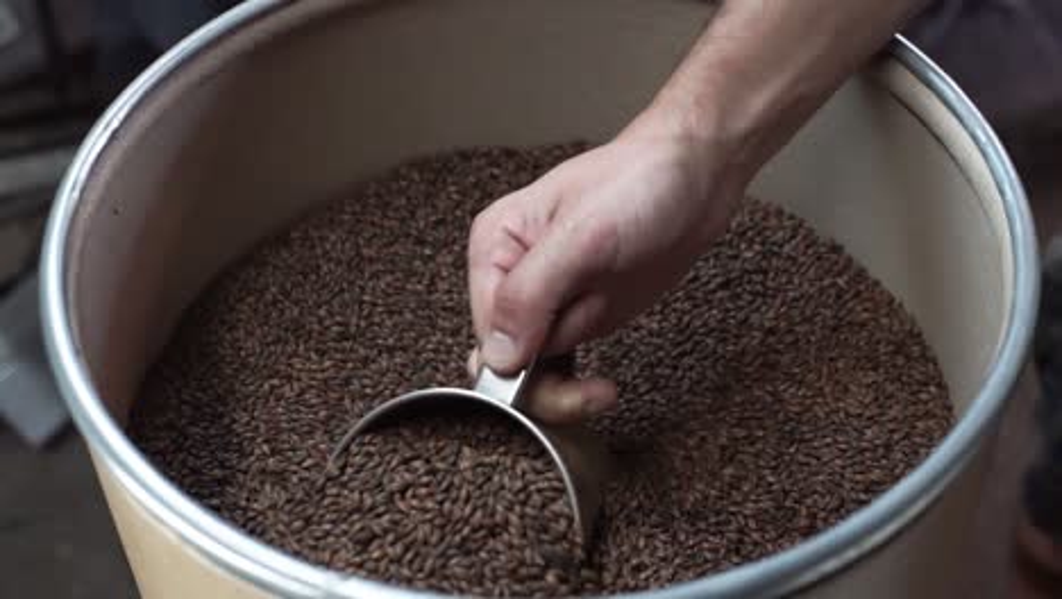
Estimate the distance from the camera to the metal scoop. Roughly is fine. 1092 mm
